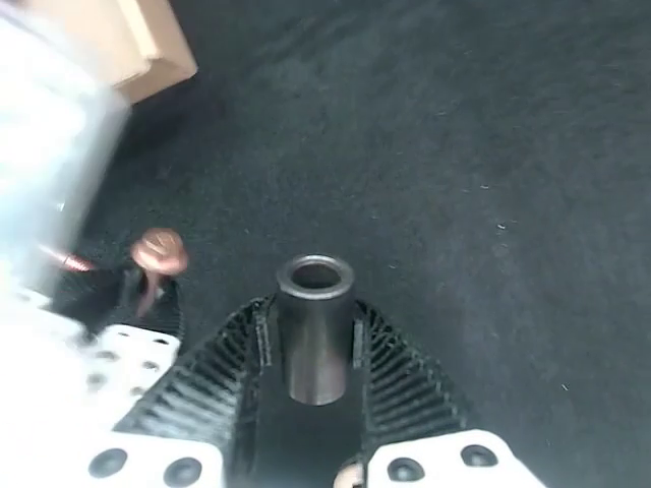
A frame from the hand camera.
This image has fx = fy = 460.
**Estimate depth: the surface at [234, 333]. No need to be exact. Answer in a sentence.**
I'd estimate 11 cm.

**Give the depth of the dark grey cylindrical metal sleeve at [316, 341] relative to the camera. No need to be exact. Tell me briefly.**
Looks like 11 cm.

**Is distance camera to the surface at [504, 169] smaller than 40 cm? Answer yes or no.**
yes

**Tell me if the surface at [227, 101] is beyond 10 cm from the camera. Answer yes or no.**
yes

**Estimate how far from the lens the surface at [457, 190] is. No need to be exact. Tell me briefly.**
20 cm from the camera.

